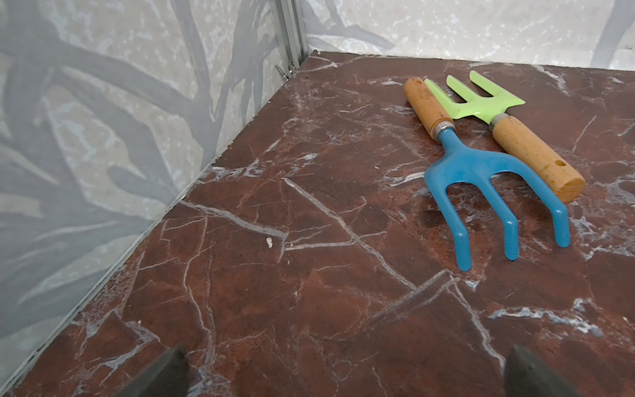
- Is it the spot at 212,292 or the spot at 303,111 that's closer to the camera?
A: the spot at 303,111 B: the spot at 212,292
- B: the spot at 212,292
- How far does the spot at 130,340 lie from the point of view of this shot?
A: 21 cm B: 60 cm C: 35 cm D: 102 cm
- A: 21 cm
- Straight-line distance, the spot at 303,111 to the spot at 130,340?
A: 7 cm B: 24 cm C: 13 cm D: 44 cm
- B: 24 cm
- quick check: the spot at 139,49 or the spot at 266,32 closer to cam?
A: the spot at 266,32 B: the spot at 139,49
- B: the spot at 139,49
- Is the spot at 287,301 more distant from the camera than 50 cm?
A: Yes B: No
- B: No
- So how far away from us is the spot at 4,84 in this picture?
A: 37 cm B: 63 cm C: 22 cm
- C: 22 cm
